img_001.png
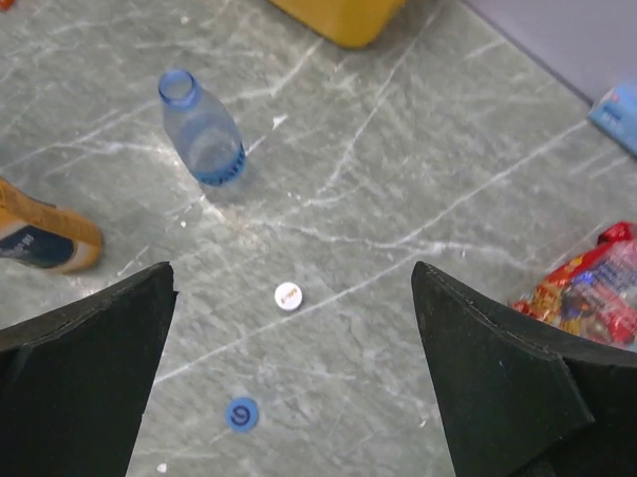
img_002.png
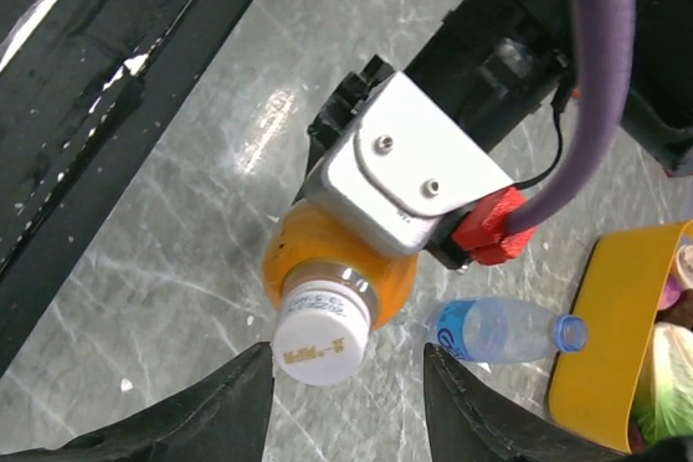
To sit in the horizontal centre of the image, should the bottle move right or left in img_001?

right

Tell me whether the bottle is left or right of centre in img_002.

right

